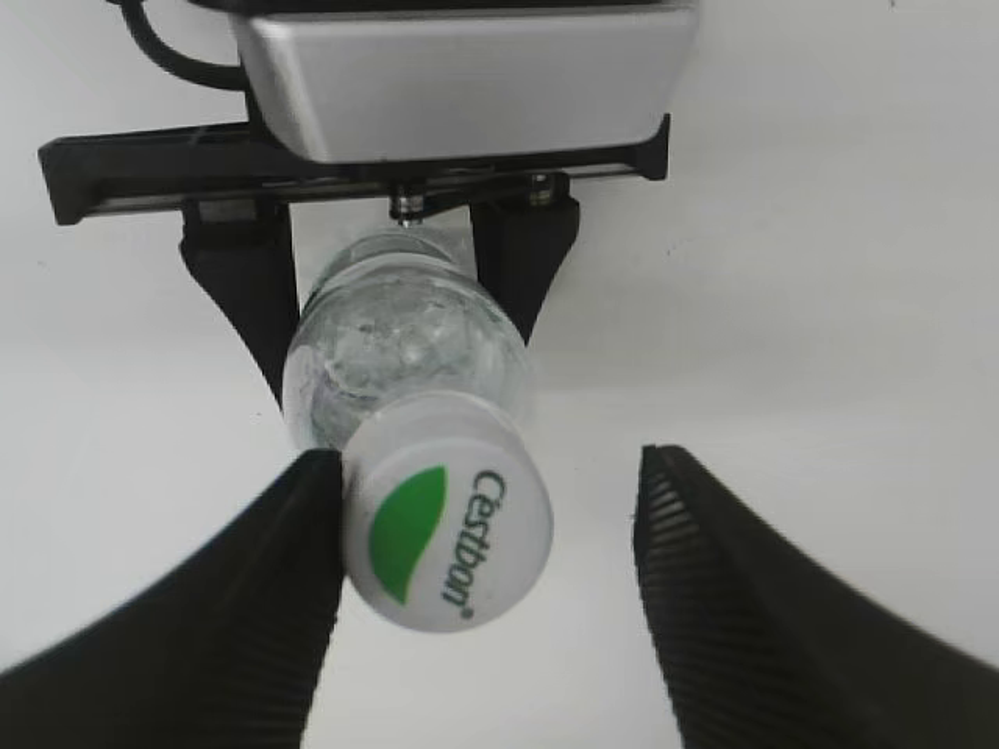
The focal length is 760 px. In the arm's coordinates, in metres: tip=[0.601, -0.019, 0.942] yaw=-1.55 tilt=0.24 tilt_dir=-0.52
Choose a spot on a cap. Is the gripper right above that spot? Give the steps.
Cap: pixel (450, 521)
Spot straight below the gripper: (495, 506)
Offset right in the image ≈ -0.009 m
Offset up in the image ≈ 0.003 m
Image right, in the arm's axes = (cos(yaw), sin(yaw)) = (cos(-1.55), sin(-1.55)) = (0.021, -1.000)
Image up, in the arm's axes = (-sin(yaw), cos(yaw)) = (1.000, 0.021)
Move = offset right × image right + offset up × image up = -0.009 × (0.021, -1.000) + 0.003 × (1.000, 0.021) = (0.003, 0.009) m
New position = tip + move = (0.601, -0.019) + (0.003, 0.009) = (0.604, -0.010) m
Distance to move = √(0.003² + 0.009²) = 0.009 m
Lined up (within 0.02 m)? 0.009 < 0.02, so yes
